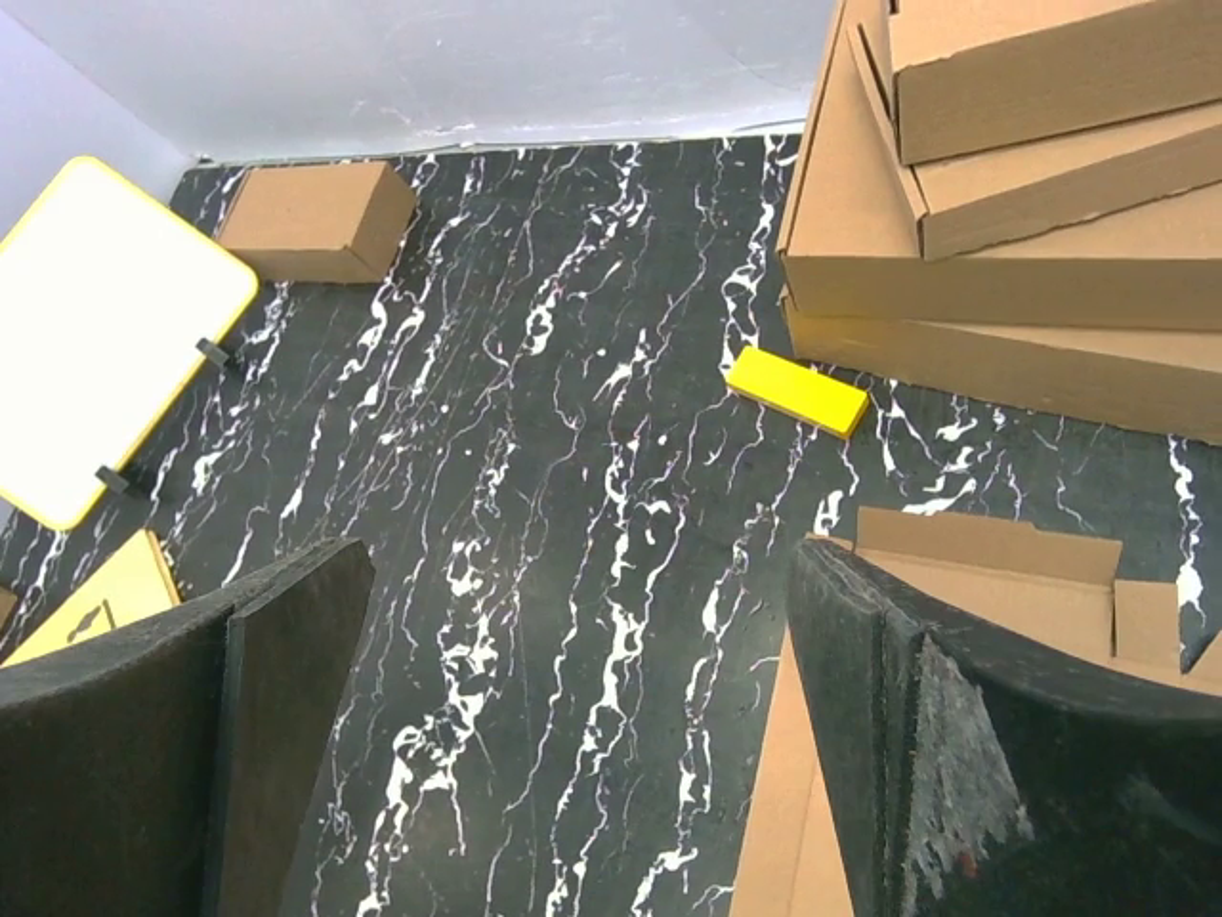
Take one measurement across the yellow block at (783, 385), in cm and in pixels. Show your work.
Physical span ≈ 8.8 cm
Edge pixels: (734, 365), (859, 416)
Span in the image = sqrt((859 - 734)^2 + (416 - 365)^2) = 135 px
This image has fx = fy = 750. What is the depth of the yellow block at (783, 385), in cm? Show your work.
Depth = focal length * physical span / span in the image = 750 * 8.8 / 135 = 48.9 cm
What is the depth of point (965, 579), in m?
0.406
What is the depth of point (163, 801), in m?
0.081
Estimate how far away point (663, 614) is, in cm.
46.8
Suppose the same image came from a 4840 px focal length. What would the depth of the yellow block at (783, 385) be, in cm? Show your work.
Depth = focal length * physical span / span in the image = 4840 * 8.8 / 135 = 315.5 cm
